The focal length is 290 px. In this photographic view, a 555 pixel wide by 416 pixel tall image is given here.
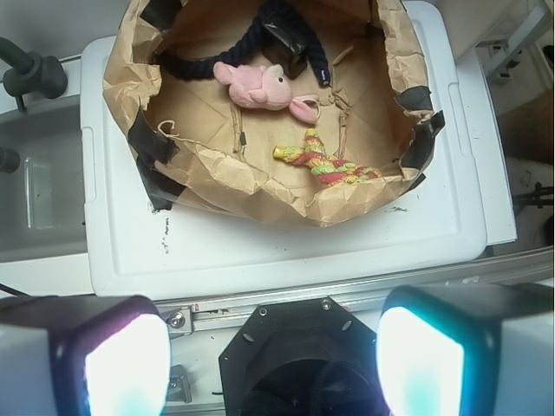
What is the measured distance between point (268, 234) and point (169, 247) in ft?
0.333

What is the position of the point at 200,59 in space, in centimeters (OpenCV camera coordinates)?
(-6.7, -16.3, 30.0)

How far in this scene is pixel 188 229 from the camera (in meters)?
0.291

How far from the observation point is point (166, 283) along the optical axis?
28.7cm

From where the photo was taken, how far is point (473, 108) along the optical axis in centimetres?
29.8

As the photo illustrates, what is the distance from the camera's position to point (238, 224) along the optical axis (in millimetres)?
290

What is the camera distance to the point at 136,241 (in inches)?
11.47

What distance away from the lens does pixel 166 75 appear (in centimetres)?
30.7

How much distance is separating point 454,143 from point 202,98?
274 mm

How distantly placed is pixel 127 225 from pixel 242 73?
0.629ft

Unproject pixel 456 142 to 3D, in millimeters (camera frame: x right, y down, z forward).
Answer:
(206, -75, 294)

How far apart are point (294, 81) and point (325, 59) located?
0.038 m

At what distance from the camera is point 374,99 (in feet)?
0.963

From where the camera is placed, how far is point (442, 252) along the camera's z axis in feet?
0.941

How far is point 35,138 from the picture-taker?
1.046 feet

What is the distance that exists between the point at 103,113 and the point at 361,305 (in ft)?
1.108

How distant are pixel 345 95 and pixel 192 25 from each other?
0.176m

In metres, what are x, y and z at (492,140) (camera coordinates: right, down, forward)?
(0.251, -0.079, 0.296)
